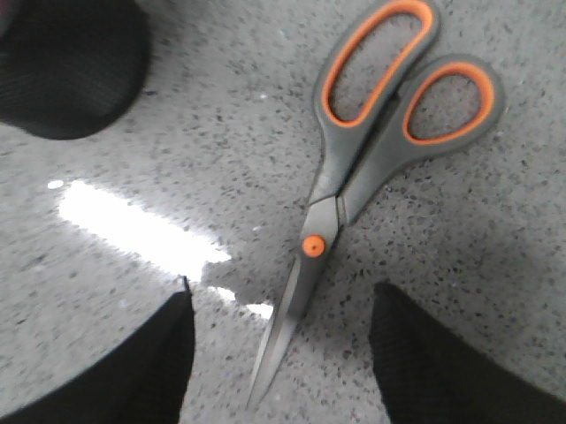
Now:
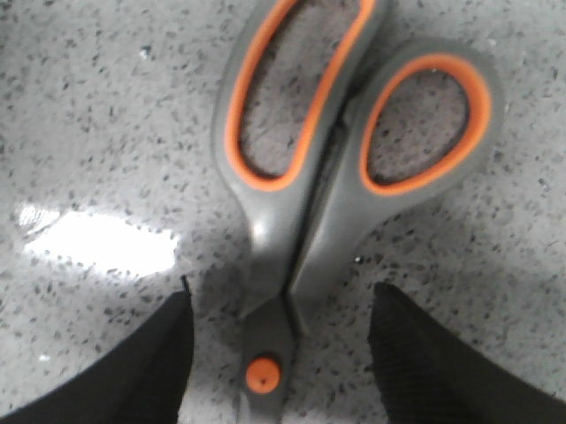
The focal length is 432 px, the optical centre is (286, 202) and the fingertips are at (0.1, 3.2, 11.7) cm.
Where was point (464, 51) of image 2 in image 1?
[483, 65]
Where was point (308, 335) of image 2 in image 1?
[346, 231]
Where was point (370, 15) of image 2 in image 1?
[426, 33]
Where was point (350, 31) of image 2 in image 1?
[412, 42]
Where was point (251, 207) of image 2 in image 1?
[329, 135]
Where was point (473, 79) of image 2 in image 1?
[485, 83]
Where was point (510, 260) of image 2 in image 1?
[493, 210]
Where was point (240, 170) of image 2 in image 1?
[327, 111]
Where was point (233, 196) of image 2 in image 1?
[318, 127]
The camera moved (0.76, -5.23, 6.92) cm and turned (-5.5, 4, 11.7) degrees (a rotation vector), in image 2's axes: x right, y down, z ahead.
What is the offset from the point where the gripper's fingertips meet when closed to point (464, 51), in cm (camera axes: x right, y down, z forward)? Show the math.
Match in image 1: (483, 65)
Lens distortion: small
Without the rotation = (483, 65) rotated by (5.5, -4, -11.7) degrees = (419, -13)
Shift in y = -13 - 51 = -64 px
Pixels from centre = -13 - 202 = -215 px
Depth = (focal length · move down - pixels from centre · move ahead) / shift = (432 · (-5.23) - (-215) · 6.92) / (-64) = (-2259.36 - (-1487.8)) / (-64) = -771.56 / (-64) = 12.1 cm
Right of the camera = (x - centre x) · depth / focal length = (464 - 286) · 12.1 / 432 = 5.0 cm
Down from the camera = (y - centre y) · depth / focal length = (51 - 202) · 12.1 / 432 = -4.2 cm
From the fingertips = (right, down, depth) - fingertips = (5.0, -4.2, 12.1) - (0.1, 3.2, 11.7) = (4.9, -7.4, 0.4) cm
Between the fingers? no
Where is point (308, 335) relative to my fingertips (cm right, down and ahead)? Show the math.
Match in image 1: (346, 231)
Lens distortion: small
Without the rotation = (346, 231) rotated by (5.5, -4, -11.7) degrees = (316, 180)
Shift in y = 180 - 335 = -155 px
Pixels from centre = 180 - 202 = -22 px
Depth = (focal length · move down - pixels from centre · move ahead) / shift = (432 · (-5.23) - (-22) · 6.92) / (-155) = (-2259.36 - (-152.24)) / (-155) = -2107.12 / (-155) = 13.6 cm
Right of the camera = (x - centre x) · depth / focal length = (308 - 286) · 13.6 / 432 = 0.7 cm
Down from the camera = (y - centre y) · depth / focal length = (335 - 202) · 13.6 / 432 = 4.2 cm
From the fingertips = (right, down, depth) - fingertips = (0.7, 4.2, 13.6) - (0.1, 3.2, 11.7) = (0.6, 1.0, 1.9) cm
Between the fingers? maybe
